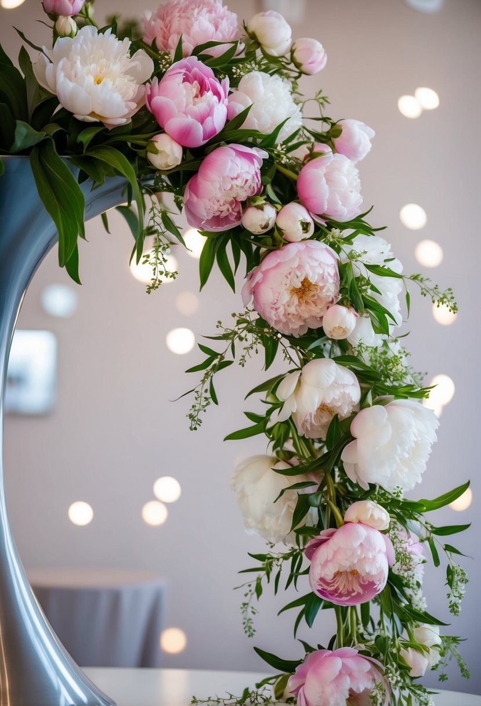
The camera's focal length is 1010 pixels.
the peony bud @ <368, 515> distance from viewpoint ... 1172mm
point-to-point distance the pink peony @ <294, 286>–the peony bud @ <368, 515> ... 282mm
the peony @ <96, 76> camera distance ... 1159mm
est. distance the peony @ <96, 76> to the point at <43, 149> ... 104mm
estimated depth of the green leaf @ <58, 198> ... 1145mm
